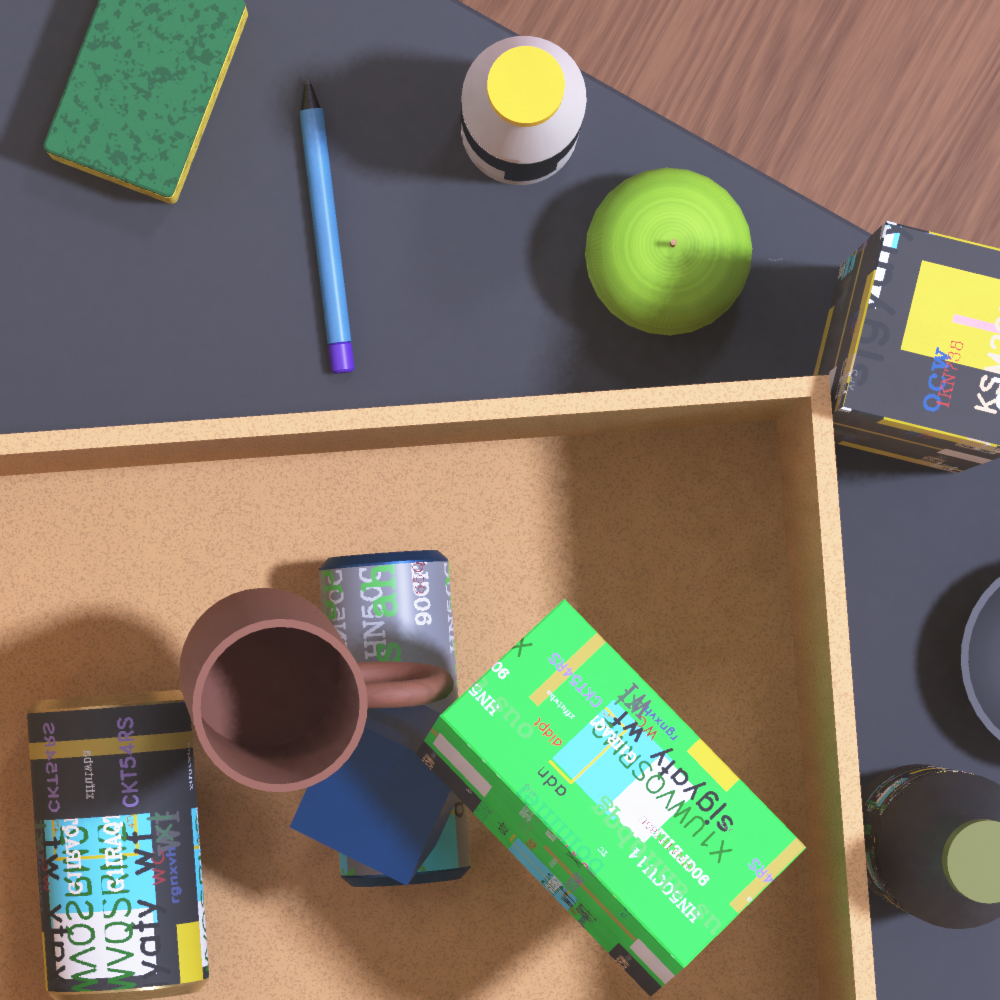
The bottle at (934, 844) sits 5.4ft from the camera.
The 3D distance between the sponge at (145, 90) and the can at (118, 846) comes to 1.0ft.
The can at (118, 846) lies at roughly 5.8ft from the camera.
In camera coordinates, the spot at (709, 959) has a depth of 6.0ft.
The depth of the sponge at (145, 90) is 5.9ft.
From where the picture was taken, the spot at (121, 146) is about 5.9ft away.
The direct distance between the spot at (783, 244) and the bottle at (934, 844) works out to 1.0ft.
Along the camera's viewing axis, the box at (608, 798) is 5.4ft out.
